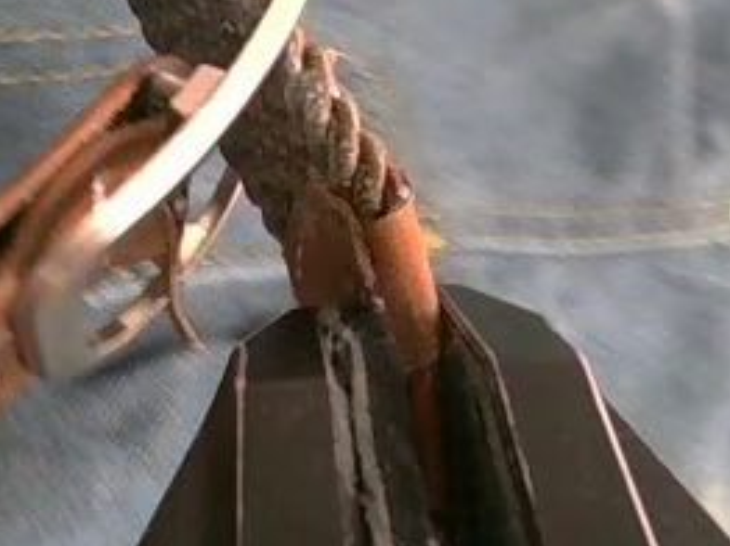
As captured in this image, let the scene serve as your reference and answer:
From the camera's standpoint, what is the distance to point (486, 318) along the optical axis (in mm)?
81

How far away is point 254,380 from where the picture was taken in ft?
0.246

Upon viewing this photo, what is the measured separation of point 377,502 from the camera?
70 mm

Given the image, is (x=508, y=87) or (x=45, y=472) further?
(x=508, y=87)

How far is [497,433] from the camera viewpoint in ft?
0.236

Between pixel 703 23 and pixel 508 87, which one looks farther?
pixel 703 23

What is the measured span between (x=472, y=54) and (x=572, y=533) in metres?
0.189

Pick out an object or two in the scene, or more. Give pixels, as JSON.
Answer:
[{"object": "buckle", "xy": [146, 218]}]

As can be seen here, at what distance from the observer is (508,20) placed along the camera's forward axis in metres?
0.254

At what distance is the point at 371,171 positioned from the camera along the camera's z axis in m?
0.084

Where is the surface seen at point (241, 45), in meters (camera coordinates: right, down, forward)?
(-0.010, -0.018, 0.089)

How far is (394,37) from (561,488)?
0.169 m

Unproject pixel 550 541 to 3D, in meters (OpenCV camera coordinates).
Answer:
(0.010, 0.015, 0.064)

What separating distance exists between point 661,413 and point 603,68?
0.276 feet

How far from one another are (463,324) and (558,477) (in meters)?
0.016

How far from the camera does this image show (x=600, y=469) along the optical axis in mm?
69

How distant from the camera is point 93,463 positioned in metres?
0.148

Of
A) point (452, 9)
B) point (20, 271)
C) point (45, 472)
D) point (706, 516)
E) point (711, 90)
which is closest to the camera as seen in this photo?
point (706, 516)
